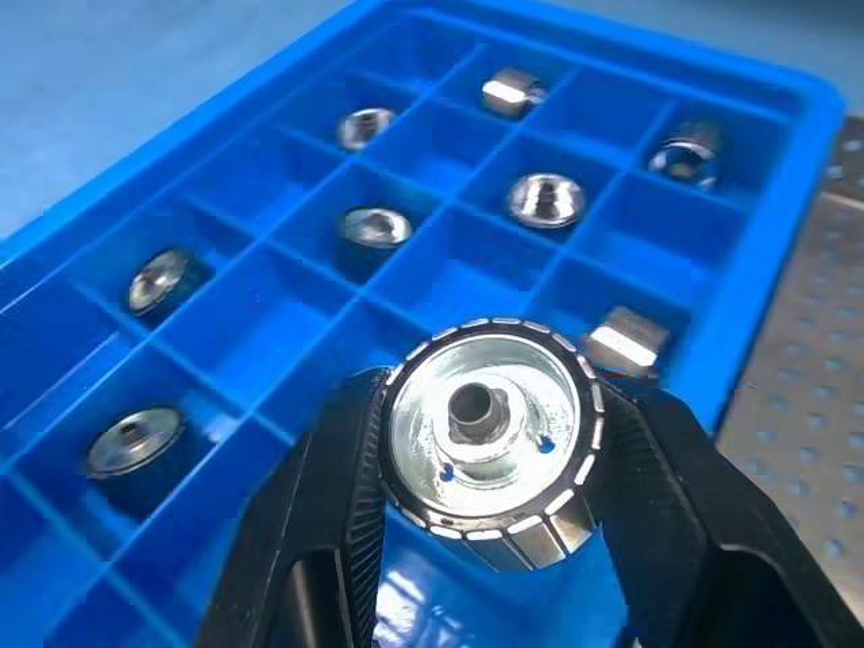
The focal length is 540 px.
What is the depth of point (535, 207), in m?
0.228
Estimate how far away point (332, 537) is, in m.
0.061
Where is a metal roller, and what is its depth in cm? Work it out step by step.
Position in the image: (493, 411)
Edge pixels: (488, 564), (496, 319)
Apparent span = sqrt((496 - 488)^2 + (564 - 319)^2) = 245 px
Real span: about 4.0 cm
Distance from the camera = focal length * real span / apparent span = 540 * 4.0 / 245 = 8.8 cm
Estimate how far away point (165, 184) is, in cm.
21.1
